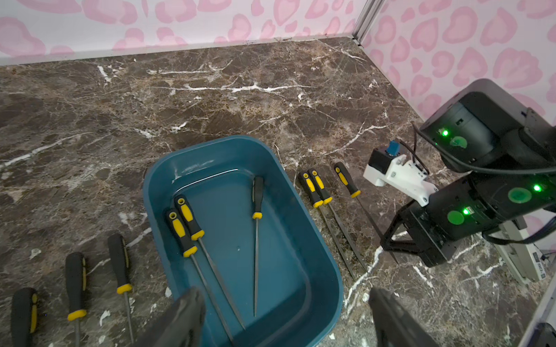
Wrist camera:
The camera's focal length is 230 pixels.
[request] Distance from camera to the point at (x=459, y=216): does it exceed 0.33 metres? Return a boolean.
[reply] false
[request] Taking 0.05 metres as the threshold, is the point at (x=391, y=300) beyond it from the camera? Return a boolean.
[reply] true
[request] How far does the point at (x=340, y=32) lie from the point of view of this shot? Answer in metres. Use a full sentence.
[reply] The point at (x=340, y=32) lies at roughly 0.708 metres from the camera.
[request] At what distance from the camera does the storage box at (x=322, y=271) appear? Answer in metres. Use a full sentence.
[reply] From the lens, the storage box at (x=322, y=271) is about 0.284 metres away.
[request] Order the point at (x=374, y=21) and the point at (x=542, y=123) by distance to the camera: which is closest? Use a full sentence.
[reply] Of the point at (x=374, y=21) and the point at (x=542, y=123), the camera is closer to the point at (x=542, y=123).
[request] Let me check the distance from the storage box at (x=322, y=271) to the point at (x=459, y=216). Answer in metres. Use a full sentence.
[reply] The point at (x=459, y=216) lies at a distance from the storage box at (x=322, y=271) of about 0.163 metres.
